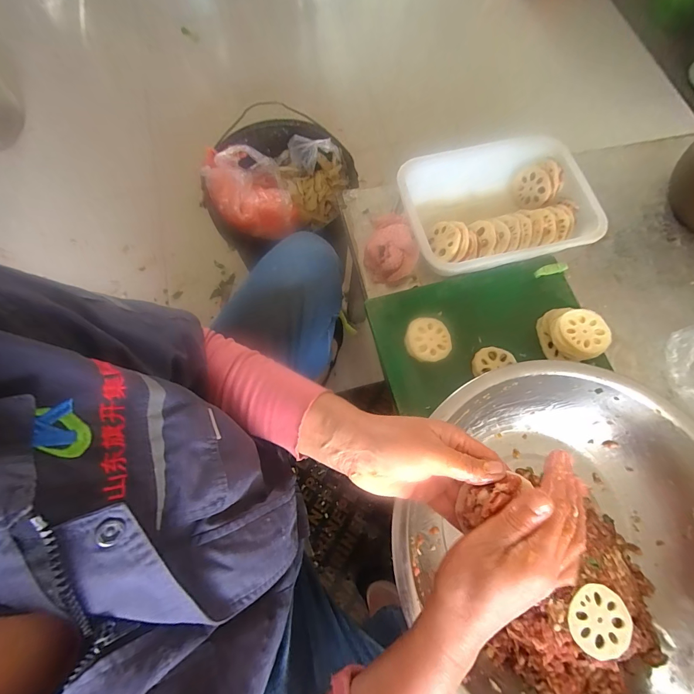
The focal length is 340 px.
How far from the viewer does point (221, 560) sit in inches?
9.69

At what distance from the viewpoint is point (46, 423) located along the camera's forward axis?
175 millimetres

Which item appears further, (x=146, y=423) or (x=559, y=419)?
(x=559, y=419)

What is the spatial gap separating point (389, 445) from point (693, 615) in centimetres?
40.8

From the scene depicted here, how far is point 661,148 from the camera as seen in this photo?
0.642 meters

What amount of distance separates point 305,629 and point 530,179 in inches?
29.21

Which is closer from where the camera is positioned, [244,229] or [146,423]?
[146,423]

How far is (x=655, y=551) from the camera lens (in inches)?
16.19

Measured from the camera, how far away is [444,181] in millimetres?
585

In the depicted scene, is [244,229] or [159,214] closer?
[244,229]

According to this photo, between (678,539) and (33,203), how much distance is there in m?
1.663

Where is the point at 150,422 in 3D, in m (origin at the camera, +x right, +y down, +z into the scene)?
(-0.125, 0.048, 0.218)

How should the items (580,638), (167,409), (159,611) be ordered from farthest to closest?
(580,638) > (167,409) > (159,611)

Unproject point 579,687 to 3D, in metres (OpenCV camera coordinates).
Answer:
(0.233, 0.340, 0.342)

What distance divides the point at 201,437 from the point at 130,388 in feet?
0.200

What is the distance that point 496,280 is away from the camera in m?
0.539

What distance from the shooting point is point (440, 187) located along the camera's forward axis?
590 mm

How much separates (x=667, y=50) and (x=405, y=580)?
6.408 feet

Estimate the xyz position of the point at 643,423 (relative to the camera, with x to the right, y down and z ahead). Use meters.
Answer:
(0.356, 0.092, 0.410)

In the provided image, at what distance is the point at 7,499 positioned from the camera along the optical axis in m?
0.134

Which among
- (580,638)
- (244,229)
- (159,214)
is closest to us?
(580,638)

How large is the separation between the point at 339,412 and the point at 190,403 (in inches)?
4.75

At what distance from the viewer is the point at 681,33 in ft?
3.982
